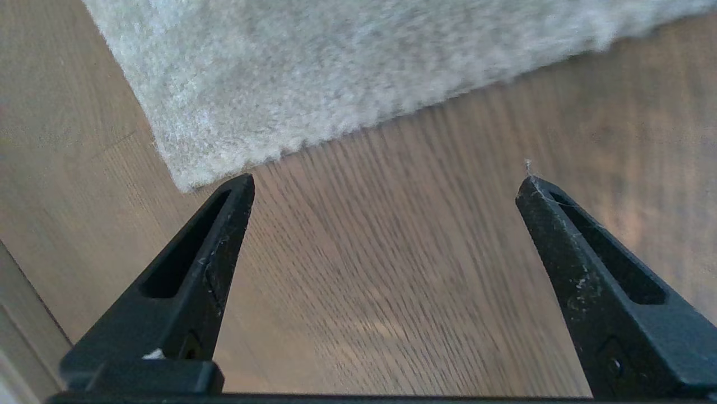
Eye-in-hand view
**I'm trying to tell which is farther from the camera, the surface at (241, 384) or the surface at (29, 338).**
surface at (29, 338)

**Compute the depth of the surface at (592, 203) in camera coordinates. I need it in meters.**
0.138

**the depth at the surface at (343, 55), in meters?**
0.152

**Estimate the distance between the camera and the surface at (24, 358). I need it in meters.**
0.450

